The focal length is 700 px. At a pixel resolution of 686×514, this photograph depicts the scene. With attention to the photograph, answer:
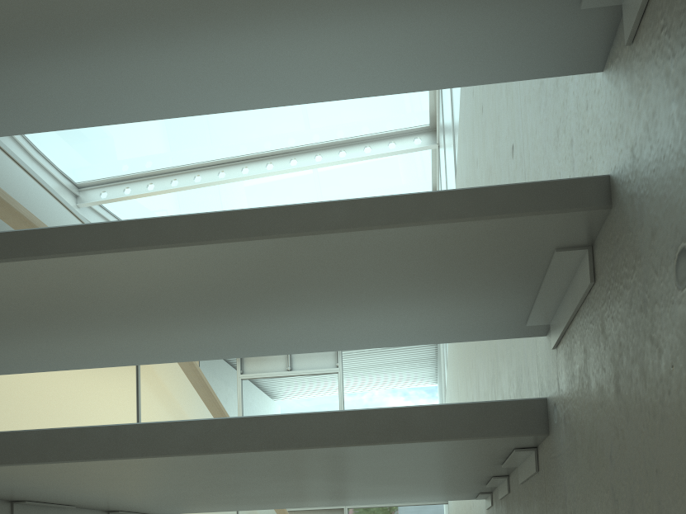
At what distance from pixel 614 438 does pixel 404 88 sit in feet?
1.54

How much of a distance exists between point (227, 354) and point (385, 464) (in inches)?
18.9

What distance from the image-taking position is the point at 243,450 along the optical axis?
1.29m

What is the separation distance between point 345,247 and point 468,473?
3.73 ft

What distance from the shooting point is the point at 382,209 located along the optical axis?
0.86m

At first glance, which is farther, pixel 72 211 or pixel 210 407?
pixel 210 407

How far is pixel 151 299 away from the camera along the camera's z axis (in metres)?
1.04

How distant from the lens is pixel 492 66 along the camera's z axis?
0.87 metres

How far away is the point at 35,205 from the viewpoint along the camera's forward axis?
2.63m

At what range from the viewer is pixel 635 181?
0.74 metres

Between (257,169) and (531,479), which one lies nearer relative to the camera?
(531,479)

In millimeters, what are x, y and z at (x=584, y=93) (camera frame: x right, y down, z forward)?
(303, -194, 980)

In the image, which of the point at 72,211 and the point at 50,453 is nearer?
the point at 50,453

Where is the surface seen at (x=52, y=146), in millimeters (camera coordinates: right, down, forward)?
(-3233, -1141, 8726)

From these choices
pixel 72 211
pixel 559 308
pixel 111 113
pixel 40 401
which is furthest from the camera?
pixel 72 211

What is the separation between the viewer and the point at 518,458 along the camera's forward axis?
1481mm

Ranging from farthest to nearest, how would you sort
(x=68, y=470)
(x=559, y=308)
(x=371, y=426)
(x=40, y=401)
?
(x=40, y=401) → (x=68, y=470) → (x=371, y=426) → (x=559, y=308)

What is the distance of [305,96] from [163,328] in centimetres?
45

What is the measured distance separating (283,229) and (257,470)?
87 cm

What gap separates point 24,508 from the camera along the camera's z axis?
2116 millimetres

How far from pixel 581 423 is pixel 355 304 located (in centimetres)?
37

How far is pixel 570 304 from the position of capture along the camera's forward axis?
1.02m

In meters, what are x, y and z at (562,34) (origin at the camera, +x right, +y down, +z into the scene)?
(0.23, -0.22, 0.83)
